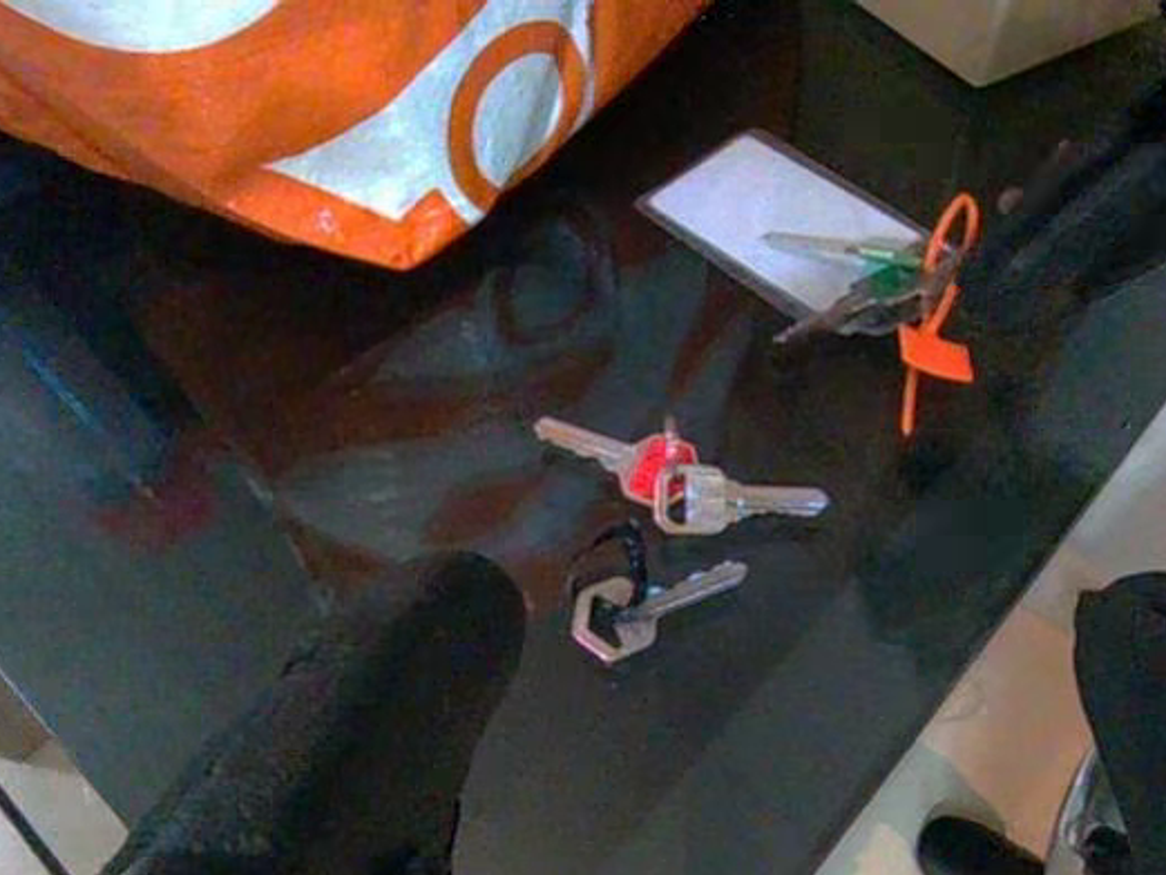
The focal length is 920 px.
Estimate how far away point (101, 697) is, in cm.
22.8
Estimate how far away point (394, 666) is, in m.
0.073
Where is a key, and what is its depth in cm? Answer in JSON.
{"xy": [698, 503], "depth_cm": 24.9}
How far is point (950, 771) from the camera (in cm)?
79.1
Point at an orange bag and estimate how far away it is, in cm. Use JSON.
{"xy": [356, 128], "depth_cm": 24.8}
